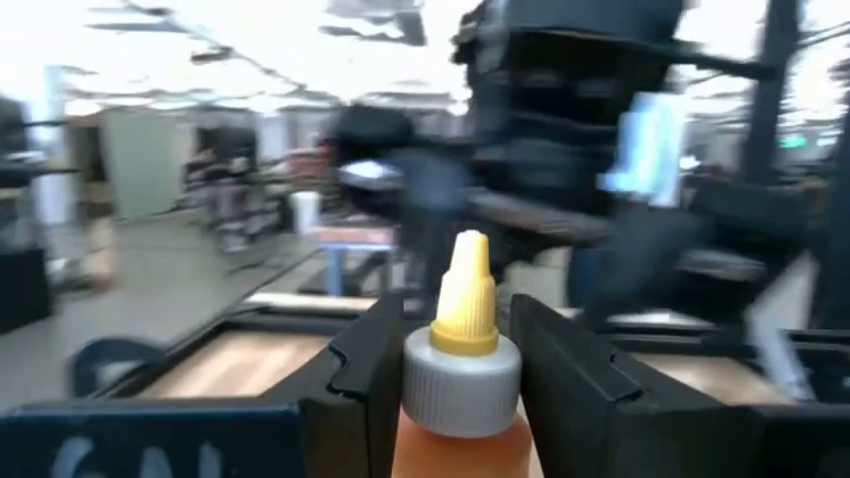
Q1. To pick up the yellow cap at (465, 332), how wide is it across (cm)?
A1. My estimate is 1.1 centimetres.

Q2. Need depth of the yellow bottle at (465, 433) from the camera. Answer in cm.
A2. Roughly 8.6 centimetres.

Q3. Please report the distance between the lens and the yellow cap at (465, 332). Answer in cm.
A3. Around 8.8 centimetres.

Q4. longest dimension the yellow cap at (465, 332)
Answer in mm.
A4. Looks like 26 millimetres.

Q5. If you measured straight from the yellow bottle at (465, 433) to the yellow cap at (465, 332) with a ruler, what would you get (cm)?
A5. Roughly 2.0 centimetres.

